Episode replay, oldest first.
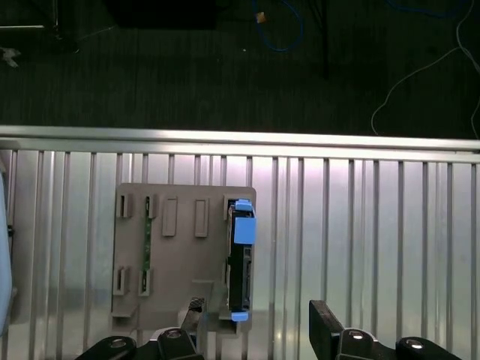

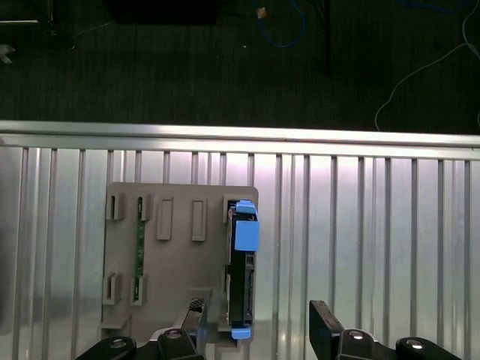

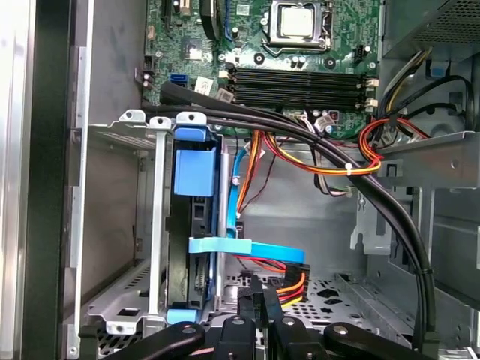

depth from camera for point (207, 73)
31.0 centimetres

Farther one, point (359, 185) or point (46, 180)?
Point (359, 185)

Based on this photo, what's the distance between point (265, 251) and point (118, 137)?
14.0 centimetres

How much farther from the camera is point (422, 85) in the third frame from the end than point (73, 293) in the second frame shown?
90.5 centimetres

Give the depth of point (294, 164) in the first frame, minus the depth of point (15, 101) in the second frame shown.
-75.1 centimetres

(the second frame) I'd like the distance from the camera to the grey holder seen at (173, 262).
40.5 centimetres

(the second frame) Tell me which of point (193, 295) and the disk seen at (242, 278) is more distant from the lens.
Point (193, 295)

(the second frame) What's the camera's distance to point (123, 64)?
121.9 centimetres

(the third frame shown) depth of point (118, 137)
22.3 centimetres

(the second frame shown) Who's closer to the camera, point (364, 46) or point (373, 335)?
Point (373, 335)

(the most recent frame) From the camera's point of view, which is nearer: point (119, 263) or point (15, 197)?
Point (15, 197)

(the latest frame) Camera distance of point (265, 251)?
16.7 centimetres

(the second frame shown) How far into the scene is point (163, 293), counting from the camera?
40.4 centimetres

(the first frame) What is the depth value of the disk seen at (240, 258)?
29.8 centimetres

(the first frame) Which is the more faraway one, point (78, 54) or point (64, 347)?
Point (78, 54)

